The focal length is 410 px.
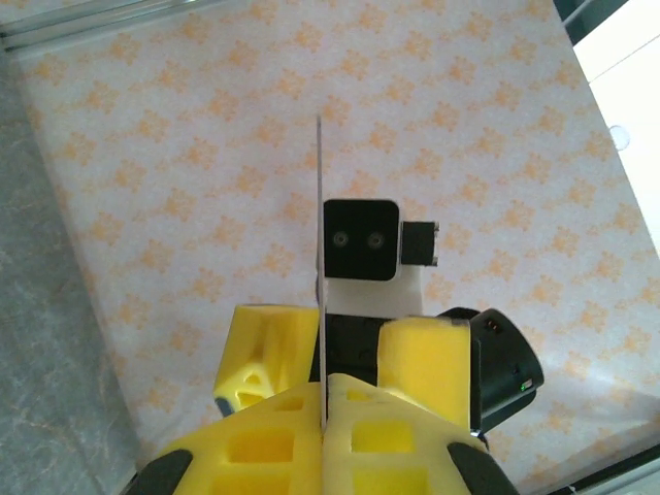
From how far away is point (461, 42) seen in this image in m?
0.744

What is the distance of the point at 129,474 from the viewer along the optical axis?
1.768 feet

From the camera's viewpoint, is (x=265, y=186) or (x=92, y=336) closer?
(x=92, y=336)

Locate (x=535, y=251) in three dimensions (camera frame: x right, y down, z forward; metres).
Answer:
(0.379, 0.005, 0.725)

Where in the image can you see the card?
(320,248)

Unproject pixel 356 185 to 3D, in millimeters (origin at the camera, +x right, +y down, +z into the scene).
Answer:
(55, -110, 707)

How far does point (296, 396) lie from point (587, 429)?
828mm

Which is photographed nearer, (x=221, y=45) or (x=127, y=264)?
(x=127, y=264)

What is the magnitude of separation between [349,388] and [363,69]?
73.4 cm

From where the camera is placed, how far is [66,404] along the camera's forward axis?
18.01 inches

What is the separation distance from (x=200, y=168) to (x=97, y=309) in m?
0.277

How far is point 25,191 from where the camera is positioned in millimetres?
526

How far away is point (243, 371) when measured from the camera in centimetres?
13.2

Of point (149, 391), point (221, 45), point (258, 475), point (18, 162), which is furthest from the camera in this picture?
point (221, 45)

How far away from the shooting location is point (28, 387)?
1.334ft

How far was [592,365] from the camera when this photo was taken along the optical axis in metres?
0.715

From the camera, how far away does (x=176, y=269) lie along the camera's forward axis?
0.669 metres

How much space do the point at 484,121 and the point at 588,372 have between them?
0.487 meters
